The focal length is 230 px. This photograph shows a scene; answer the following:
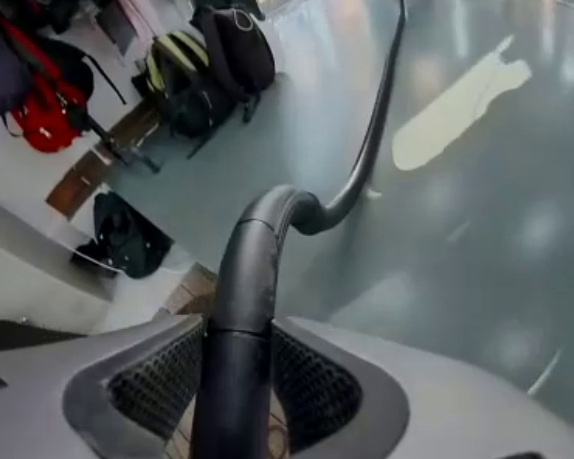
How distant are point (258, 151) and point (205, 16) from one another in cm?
63.2

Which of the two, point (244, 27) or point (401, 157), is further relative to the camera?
point (244, 27)

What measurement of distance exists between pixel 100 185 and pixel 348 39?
1.65 metres

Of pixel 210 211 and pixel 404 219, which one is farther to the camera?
pixel 210 211

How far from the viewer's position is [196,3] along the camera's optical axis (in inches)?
39.83

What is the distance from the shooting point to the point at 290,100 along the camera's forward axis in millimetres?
909

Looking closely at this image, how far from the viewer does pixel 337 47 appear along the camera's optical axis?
107.5 cm

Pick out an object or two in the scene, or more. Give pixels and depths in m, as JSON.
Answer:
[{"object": "hose", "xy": [379, 112], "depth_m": 0.701}]

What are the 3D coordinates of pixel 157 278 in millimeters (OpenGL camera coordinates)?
(-622, -252, -1024)

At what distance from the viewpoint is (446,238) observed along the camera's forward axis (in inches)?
18.83

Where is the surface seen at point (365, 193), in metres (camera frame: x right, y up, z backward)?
(0.198, 0.089, -0.585)

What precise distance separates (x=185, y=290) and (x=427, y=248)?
0.68 metres

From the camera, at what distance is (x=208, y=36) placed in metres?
0.74

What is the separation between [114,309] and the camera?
99.6cm

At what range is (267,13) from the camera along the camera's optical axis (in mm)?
1555

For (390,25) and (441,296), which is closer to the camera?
(441,296)

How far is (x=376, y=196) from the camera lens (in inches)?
22.60

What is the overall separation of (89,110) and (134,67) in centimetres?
38.5
